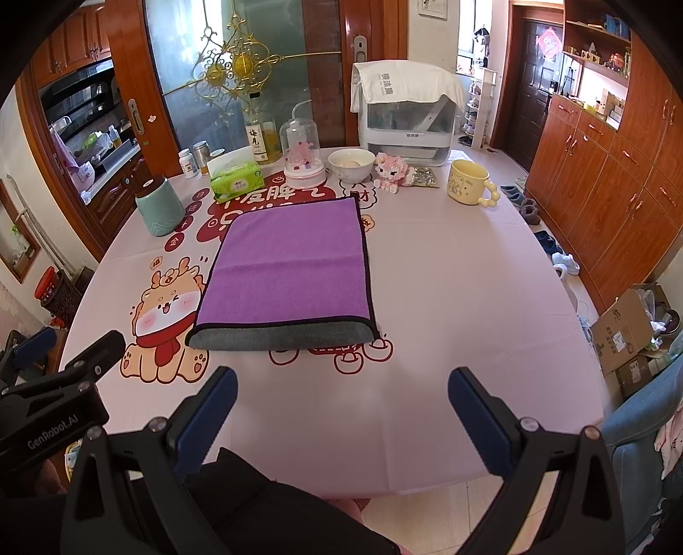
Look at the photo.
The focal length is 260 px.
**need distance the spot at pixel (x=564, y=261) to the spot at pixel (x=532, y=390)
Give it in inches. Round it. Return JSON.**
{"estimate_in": 65}

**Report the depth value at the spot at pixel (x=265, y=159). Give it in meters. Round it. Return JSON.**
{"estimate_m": 0.70}

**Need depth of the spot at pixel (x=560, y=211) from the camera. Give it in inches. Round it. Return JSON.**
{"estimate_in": 56}

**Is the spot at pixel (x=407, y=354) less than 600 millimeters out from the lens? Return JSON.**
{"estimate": true}

